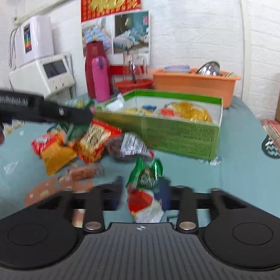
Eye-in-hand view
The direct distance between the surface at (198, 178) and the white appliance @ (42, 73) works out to 86 cm.
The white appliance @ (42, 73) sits 68 cm from the camera.
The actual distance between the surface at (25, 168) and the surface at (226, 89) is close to 60 cm.
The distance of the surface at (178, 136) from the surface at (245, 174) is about 14 cm.
